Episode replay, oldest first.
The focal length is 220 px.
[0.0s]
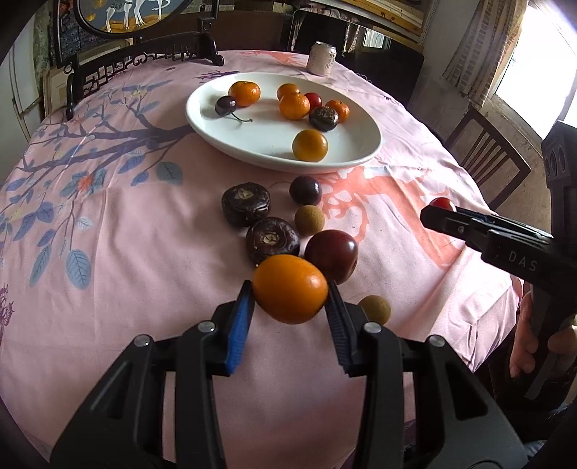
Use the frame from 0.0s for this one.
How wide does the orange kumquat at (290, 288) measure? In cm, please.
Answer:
3.9
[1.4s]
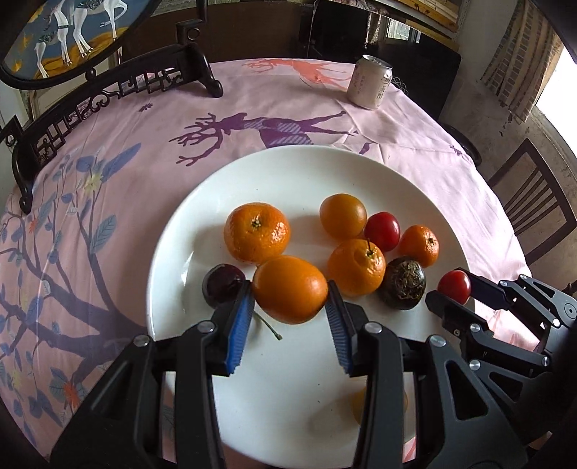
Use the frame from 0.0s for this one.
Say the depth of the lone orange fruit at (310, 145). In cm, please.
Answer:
20.1
